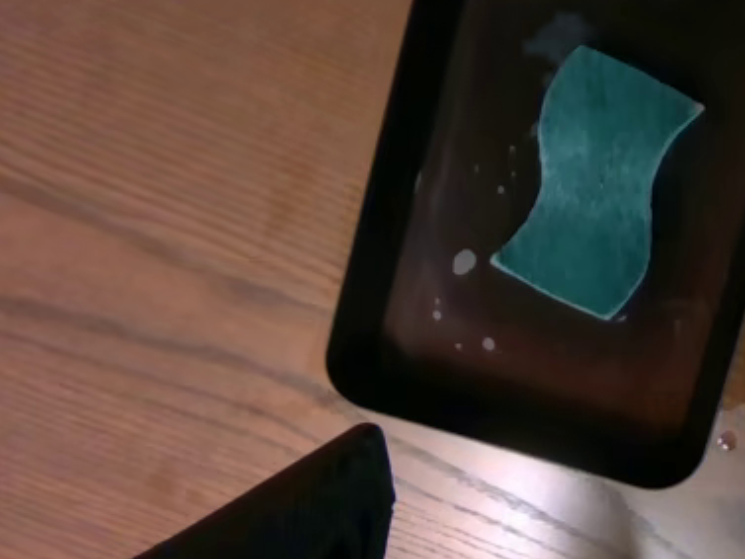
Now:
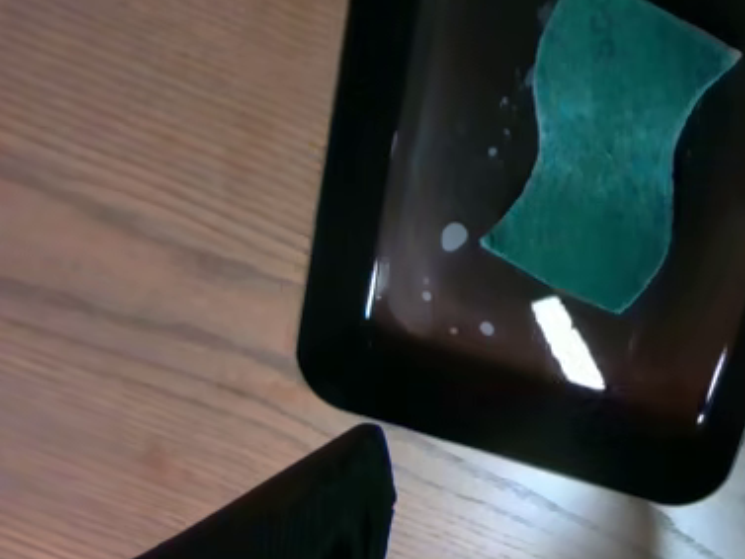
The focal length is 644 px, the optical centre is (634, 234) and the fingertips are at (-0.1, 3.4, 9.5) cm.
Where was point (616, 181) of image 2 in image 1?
[606, 207]
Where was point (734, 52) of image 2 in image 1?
[698, 105]
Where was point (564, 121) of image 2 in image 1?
[563, 159]
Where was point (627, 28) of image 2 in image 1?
[615, 86]
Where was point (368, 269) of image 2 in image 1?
[388, 292]
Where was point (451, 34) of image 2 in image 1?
[470, 96]
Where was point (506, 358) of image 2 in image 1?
[504, 368]
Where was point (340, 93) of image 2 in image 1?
[382, 139]
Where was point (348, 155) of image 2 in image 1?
[385, 190]
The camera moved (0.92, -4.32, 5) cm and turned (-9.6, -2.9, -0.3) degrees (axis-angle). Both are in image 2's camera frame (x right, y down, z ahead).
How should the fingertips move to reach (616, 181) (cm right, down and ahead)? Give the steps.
Same point in image 1: (606, 207)
Lens distortion: small
Corrected for the turn = (606, 207) rotated by (9.6, 2.9, 0.3) degrees = (639, 97)
Parallax in y = 97 - 181 = -84 px
Pixels from centre = 97 - 234 = -137 px
Depth = (focal length × move down - pixels from centre × move ahead) / parallax = (644 × (-4.32) - (-137) × 5) / (-84) = (-2782.08 - (-685)) / (-84) = -2097.08 / (-84) = 25.0 cm
Right of the camera = (x - centre x) × depth / focal length = (616 - 634) × 25.0 / 644 = -0.7 cm
Down from the camera = (y - centre y) × depth / focal length = (181 - 234) × 25.0 / 644 = -2.1 cm
Offset = (right, down, depth) - fingertips = (-0.7, -2.1, 25.0) - (-0.1, 3.4, 9.5) = (-0.6, -5.5, 15.5) cm
Between the fingers? no
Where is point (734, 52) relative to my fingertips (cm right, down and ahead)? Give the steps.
Same point in image 1: (698, 105)
Lens distortion: small
Corrected for the turn = (698, 105) rotated by (9.6, 2.9, 0.3) degrees = (736, -13)
Parallax in y = -13 - 52 = -65 px
Pixels from centre = -13 - 234 = -247 px
Depth = (focal length × move down - pixels from centre × move ahead) / parallax = (644 × (-4.32) - (-247) × 5) / (-65) = (-2782.08 - (-1235)) / (-65) = -1547.08 / (-65) = 23.8 cm
Right of the camera = (x - centre x) × depth / focal length = (734 - 634) × 23.8 / 644 = 3.7 cm
Down from the camera = (y - centre y) × depth / focal length = (52 - 234) × 23.8 / 644 = -6.7 cm
Offset = (right, down, depth) - fingertips = (3.7, -6.7, 23.8) - (-0.1, 3.4, 9.5) = (3.8, -10.1, 14.3) cm
Between the fingers? no
